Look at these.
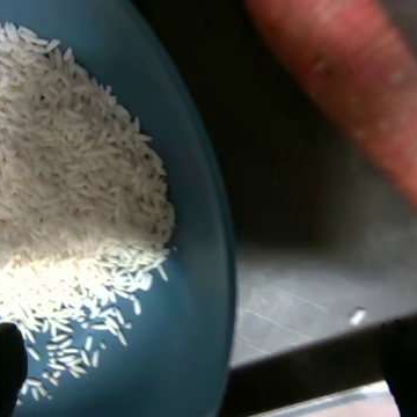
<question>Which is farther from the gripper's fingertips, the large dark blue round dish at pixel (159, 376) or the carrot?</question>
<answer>The carrot</answer>
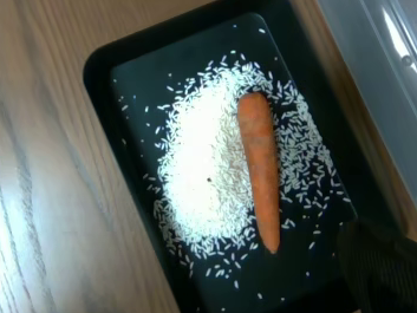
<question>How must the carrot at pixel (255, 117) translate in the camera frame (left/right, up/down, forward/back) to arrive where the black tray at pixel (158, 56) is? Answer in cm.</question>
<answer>Left 8.2 centimeters, up 5.6 centimeters, forward 2.8 centimeters</answer>
